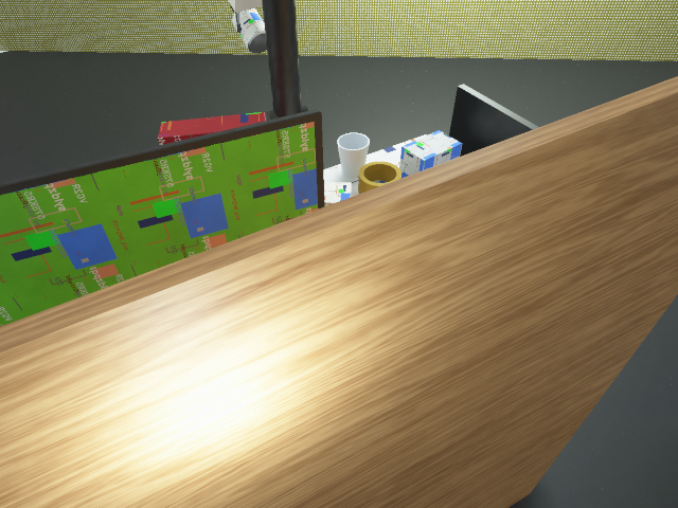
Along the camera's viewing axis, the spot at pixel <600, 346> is 87 cm out.
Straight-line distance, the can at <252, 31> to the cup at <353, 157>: 47 cm.
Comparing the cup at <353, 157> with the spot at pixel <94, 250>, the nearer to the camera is the spot at pixel <94, 250>.
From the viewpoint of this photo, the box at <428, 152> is 116 cm away.
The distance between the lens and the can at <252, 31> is 128 cm.
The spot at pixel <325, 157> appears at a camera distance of 292 cm.
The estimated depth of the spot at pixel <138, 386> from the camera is 33 cm.
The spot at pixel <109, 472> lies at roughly 38 cm from the camera.
